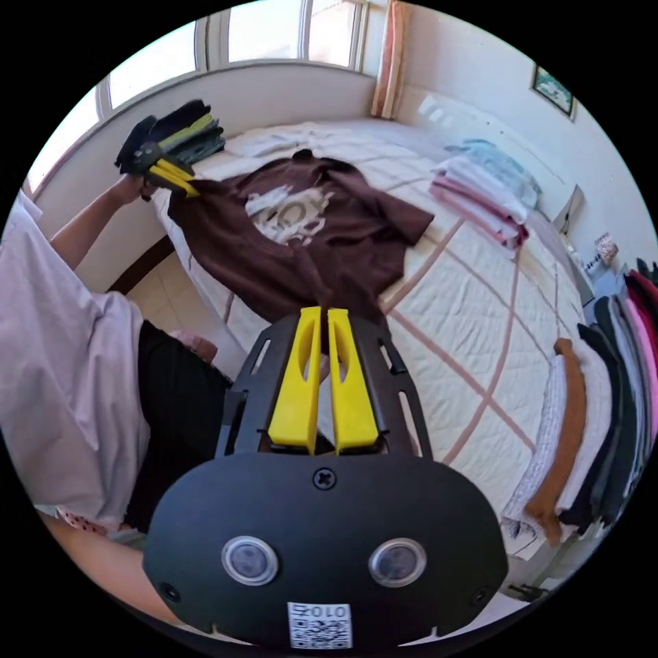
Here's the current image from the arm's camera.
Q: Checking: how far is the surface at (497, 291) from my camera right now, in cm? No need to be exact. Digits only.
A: 28
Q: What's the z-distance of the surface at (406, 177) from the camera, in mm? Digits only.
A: 434
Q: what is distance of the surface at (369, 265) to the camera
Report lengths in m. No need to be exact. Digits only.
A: 0.26
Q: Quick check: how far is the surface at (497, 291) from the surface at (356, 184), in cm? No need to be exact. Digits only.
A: 35
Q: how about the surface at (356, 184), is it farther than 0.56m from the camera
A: nope
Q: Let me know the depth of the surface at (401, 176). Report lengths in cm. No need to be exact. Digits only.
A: 43
